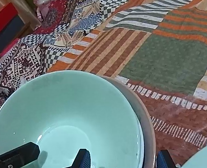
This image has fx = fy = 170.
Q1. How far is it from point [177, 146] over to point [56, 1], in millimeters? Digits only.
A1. 831

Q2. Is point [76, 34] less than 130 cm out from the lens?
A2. Yes.

